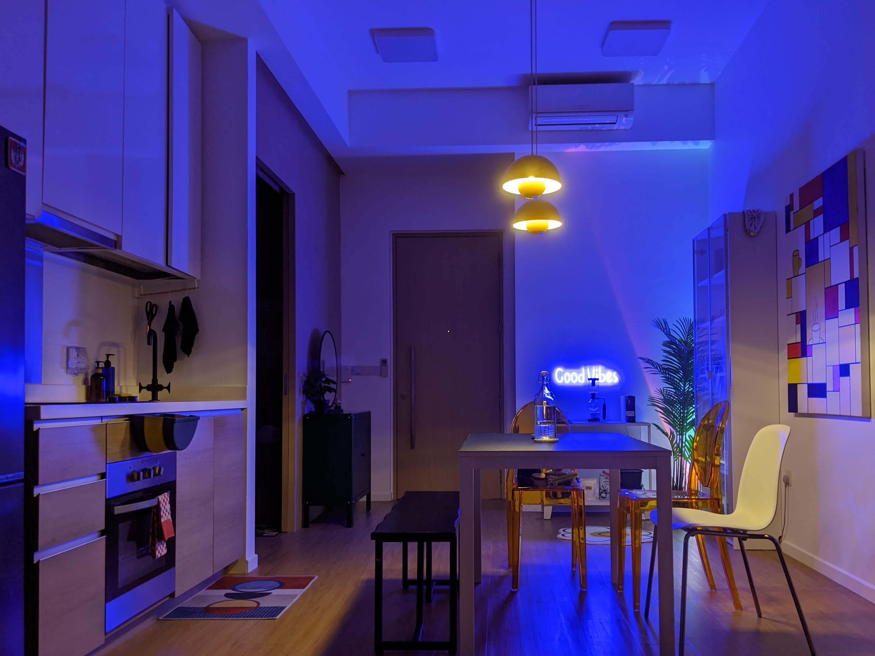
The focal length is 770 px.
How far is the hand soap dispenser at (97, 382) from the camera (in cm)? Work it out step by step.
Edge pixels: (97, 362), (98, 403)
Real span ≈ 18.1 cm
Span in the image = √((98 - 97)² + (403 - 362)²) = 41 px
Distance from the camera = focal length · real span / span in the image = 770 · 18.1 / 41 = 339.9 cm
